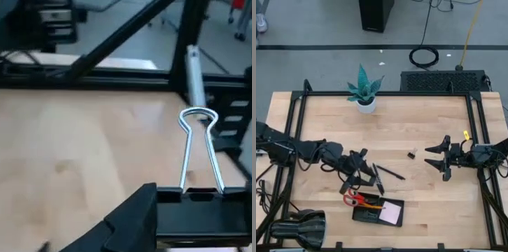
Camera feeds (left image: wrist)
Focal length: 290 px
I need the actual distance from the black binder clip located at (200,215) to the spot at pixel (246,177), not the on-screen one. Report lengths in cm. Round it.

approximately 36 centimeters

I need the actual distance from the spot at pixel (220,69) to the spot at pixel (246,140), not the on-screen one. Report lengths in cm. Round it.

approximately 128 centimeters

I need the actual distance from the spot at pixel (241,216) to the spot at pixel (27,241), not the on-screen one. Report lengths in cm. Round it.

approximately 26 centimeters

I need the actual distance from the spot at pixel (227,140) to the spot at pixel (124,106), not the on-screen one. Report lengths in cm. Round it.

approximately 20 centimeters

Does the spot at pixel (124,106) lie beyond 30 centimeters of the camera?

yes

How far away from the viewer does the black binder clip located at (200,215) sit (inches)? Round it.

approximately 4 inches

